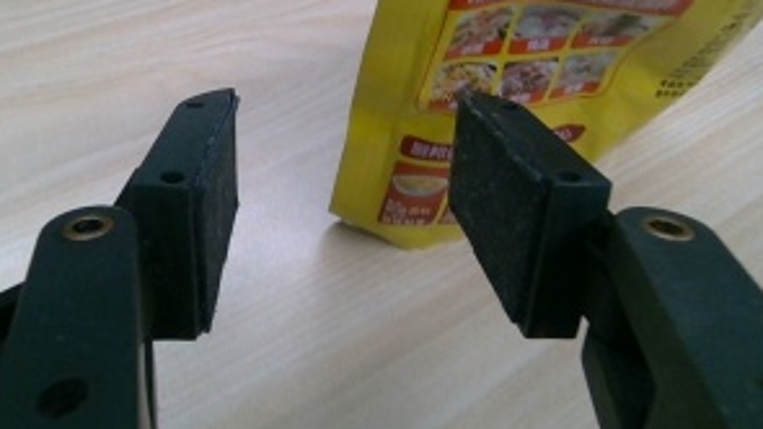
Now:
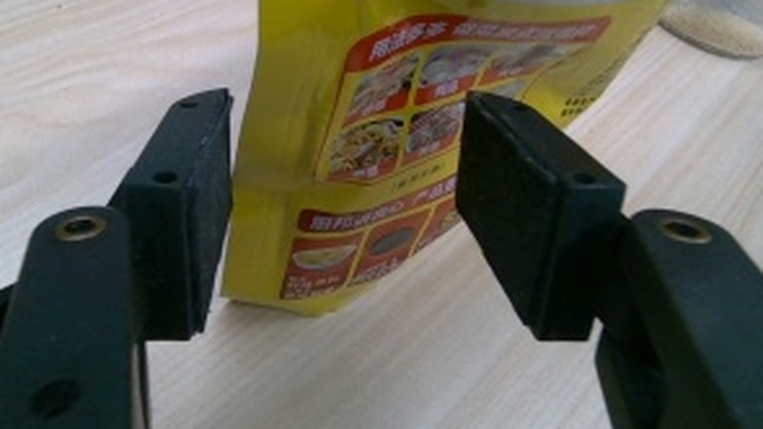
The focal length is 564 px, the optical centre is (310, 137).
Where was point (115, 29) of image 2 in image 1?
[265, 9]
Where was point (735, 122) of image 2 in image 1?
out of view
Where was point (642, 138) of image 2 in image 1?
out of view
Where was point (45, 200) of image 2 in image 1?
hidden
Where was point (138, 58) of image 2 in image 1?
[283, 33]
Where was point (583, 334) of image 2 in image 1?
on the gripper
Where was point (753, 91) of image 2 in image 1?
out of view
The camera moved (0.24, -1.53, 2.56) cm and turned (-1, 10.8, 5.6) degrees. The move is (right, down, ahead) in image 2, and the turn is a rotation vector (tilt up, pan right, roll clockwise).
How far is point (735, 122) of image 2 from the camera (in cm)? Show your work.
In image 1: out of view, so can't triangulate
Depth ≈ 24.2 cm
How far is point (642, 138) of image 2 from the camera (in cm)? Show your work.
In image 1: out of view, so can't triangulate
Depth ≈ 22.4 cm
